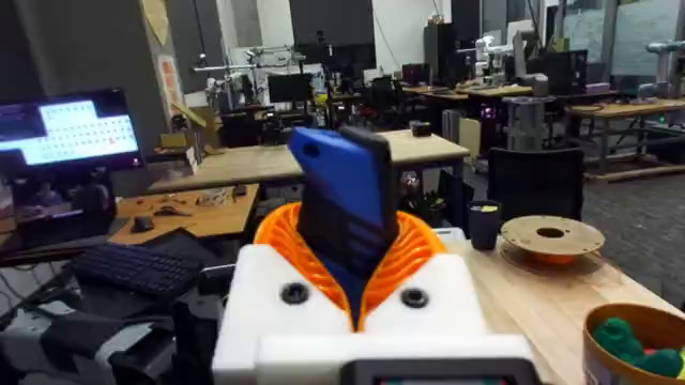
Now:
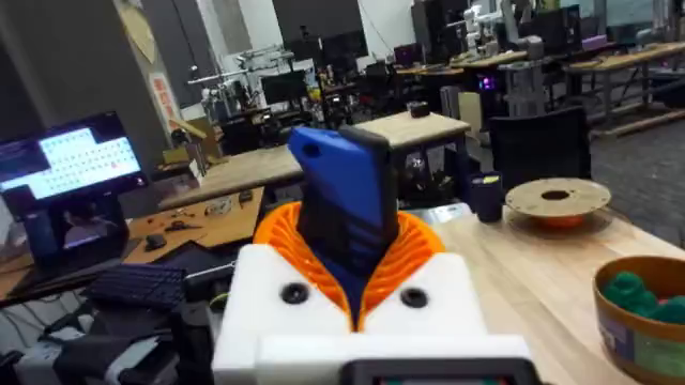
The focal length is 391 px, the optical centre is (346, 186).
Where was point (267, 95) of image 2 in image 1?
[271, 93]
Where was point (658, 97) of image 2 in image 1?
[651, 150]
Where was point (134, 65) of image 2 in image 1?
[145, 45]
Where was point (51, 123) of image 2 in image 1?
[53, 91]
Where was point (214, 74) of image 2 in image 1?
[222, 65]
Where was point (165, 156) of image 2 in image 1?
[162, 140]
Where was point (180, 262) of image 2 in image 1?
[168, 248]
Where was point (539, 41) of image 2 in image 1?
[545, 79]
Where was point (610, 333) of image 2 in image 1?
[595, 376]
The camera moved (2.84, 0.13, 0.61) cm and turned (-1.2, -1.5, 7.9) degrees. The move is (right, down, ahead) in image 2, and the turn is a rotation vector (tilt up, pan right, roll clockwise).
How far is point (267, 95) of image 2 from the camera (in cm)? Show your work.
Match in image 1: (271, 93)
Lens distortion: small
Without the rotation = (271, 93) rotated by (1.2, 1.5, -7.9) degrees = (269, 95)
Shift in x = 269 − 267 = 2 px, too small to triangulate
Depth ≈ 528.2 cm
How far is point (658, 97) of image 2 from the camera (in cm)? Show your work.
Match in image 1: (651, 150)
Lens distortion: small
Without the rotation = (651, 150) rotated by (1.2, 1.5, -7.9) degrees = (660, 98)
Shift in x = 660 − 658 = 2 px, too small to triangulate
Depth ≈ 411.3 cm
